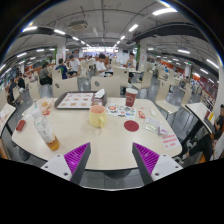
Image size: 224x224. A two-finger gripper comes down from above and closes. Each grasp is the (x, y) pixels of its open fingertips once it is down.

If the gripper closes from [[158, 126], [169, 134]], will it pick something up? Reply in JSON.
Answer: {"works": false, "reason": "slips"}

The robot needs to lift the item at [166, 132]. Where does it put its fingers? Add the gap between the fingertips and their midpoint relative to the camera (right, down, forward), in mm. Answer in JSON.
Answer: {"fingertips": [[156, 127], [167, 136]], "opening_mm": 89, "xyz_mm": [301, 122, 454]}

